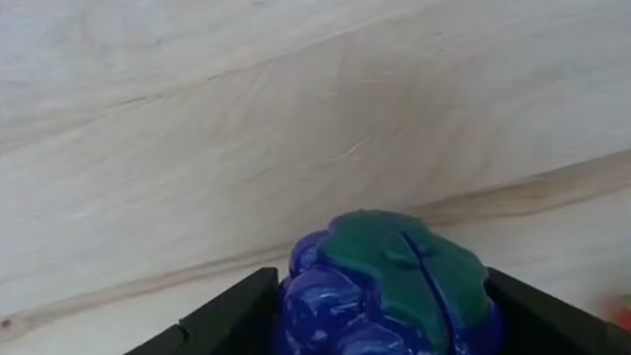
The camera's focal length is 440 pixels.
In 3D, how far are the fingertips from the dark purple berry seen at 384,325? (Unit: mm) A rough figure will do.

33

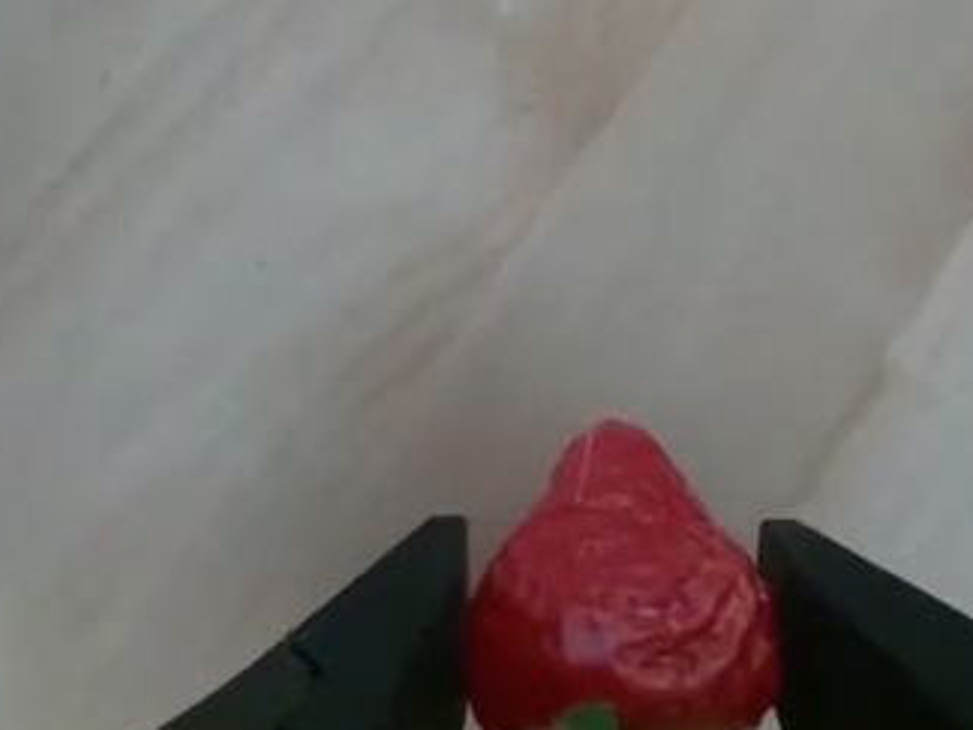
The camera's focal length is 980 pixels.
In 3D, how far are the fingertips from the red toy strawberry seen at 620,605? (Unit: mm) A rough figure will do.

24

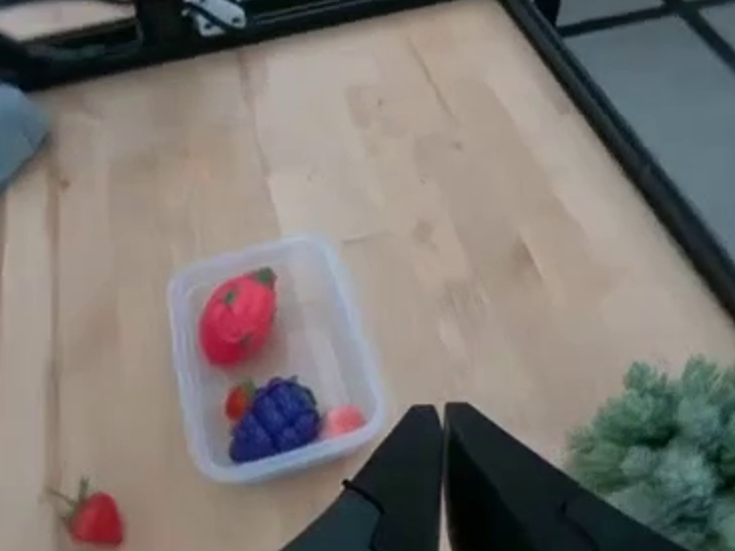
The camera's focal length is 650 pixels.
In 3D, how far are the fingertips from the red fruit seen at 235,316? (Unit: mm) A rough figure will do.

358

